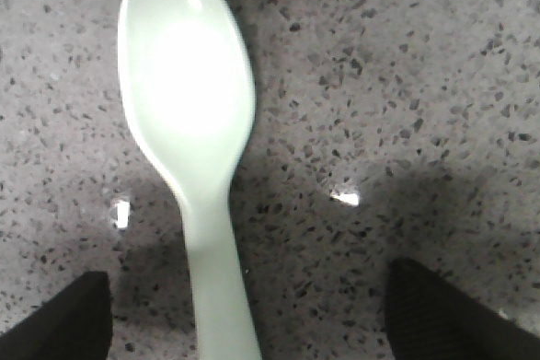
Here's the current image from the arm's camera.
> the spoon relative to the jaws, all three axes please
It needs 1.5 cm left, 5.6 cm up and 1.0 cm forward.
